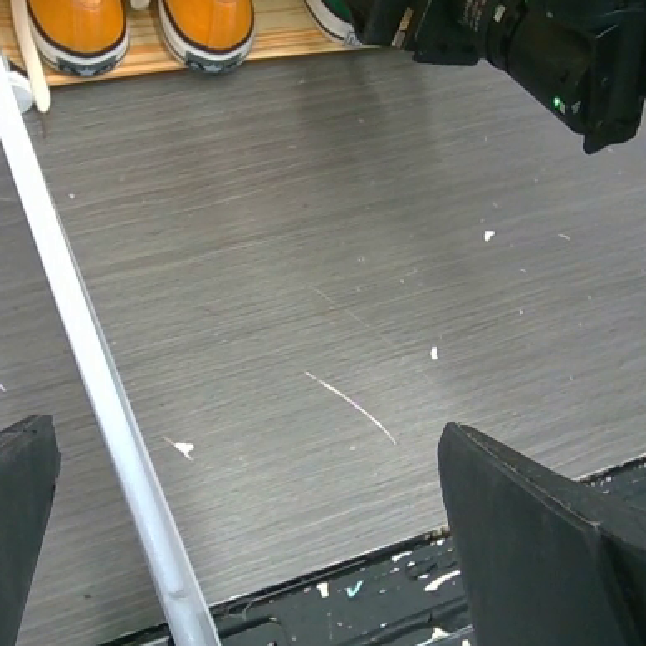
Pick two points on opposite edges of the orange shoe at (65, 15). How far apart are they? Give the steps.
True size ≈ 6.0 cm
Opposite edges: (30, 18), (122, 12)
Size in the image = √((122 - 30)² + (18 - 12)²) = 92 px
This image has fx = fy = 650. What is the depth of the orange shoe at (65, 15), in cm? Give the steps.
Distance = focal length · true size / size in the image = 650 · 6.0 / 92 = 42.4 cm
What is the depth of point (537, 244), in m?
0.501
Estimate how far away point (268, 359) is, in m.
0.445
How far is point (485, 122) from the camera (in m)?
0.517
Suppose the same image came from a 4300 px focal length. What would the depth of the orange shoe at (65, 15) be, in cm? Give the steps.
Distance = focal length · true size / size in the image = 4300 · 6.0 / 92 = 280.4 cm
